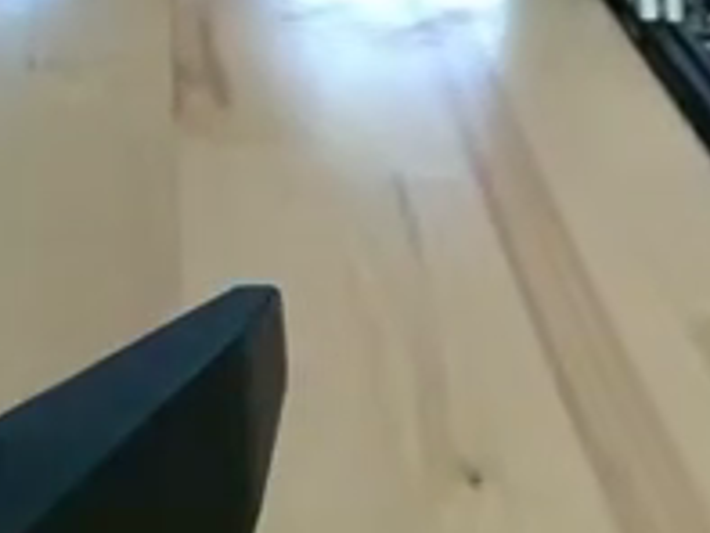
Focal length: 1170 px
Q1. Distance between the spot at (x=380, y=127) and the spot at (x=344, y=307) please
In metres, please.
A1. They're about 0.095 m apart.

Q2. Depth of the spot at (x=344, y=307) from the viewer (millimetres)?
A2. It's about 323 mm away.

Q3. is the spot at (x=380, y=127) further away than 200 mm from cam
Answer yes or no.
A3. yes

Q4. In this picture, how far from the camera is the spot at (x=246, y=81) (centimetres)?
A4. About 41.0 cm from the camera.

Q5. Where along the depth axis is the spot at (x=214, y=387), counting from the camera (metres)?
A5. Approximately 0.092 m.

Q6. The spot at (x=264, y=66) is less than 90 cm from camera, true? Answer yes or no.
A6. yes

